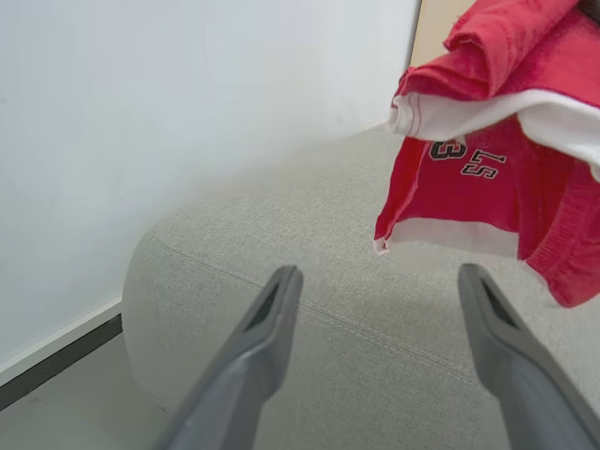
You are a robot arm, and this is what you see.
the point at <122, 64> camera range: 63 cm.
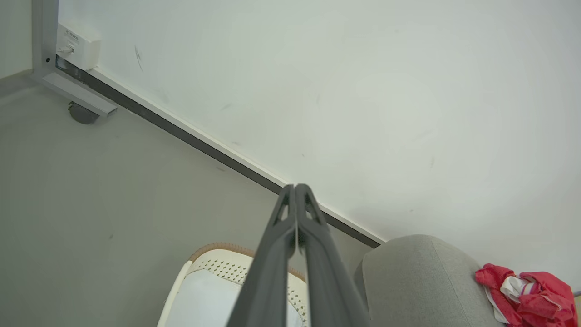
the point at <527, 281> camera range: 46 cm.
